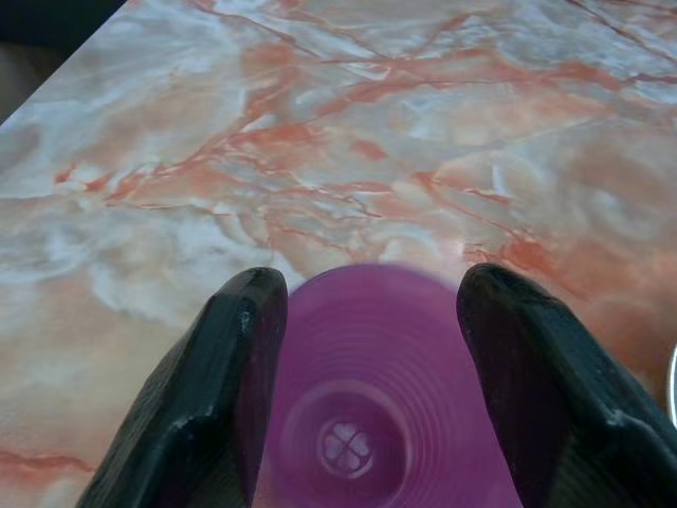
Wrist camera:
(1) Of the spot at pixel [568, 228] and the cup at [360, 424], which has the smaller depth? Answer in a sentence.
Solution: Looking at the spot at pixel [568, 228] and the cup at [360, 424], what sits nearer the lens is the cup at [360, 424].
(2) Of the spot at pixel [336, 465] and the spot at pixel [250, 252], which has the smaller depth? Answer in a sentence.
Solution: Looking at the spot at pixel [336, 465] and the spot at pixel [250, 252], what sits nearer the lens is the spot at pixel [336, 465].
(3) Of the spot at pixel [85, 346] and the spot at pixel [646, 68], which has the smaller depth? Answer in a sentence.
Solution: Looking at the spot at pixel [85, 346] and the spot at pixel [646, 68], what sits nearer the lens is the spot at pixel [85, 346].
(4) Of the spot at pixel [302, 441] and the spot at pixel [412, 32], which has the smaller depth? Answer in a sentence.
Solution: Looking at the spot at pixel [302, 441] and the spot at pixel [412, 32], what sits nearer the lens is the spot at pixel [302, 441].
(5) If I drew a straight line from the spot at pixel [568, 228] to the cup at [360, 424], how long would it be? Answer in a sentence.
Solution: The real-world distance between the spot at pixel [568, 228] and the cup at [360, 424] is approximately 18.4 cm.
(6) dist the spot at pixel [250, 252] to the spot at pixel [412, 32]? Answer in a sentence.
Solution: The real-world distance between the spot at pixel [250, 252] and the spot at pixel [412, 32] is approximately 32.3 cm.
